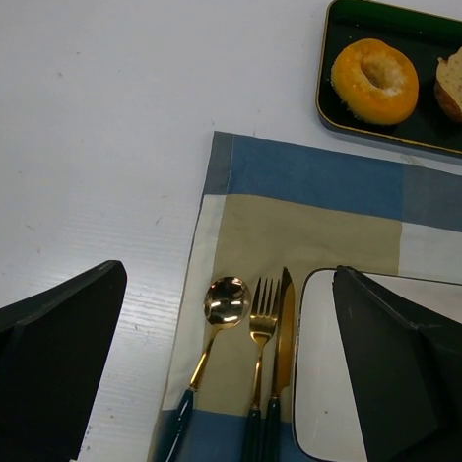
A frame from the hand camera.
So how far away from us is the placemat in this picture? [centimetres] Looking through the camera, the placemat is about 37.4 cm away.
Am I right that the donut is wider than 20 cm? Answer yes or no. No
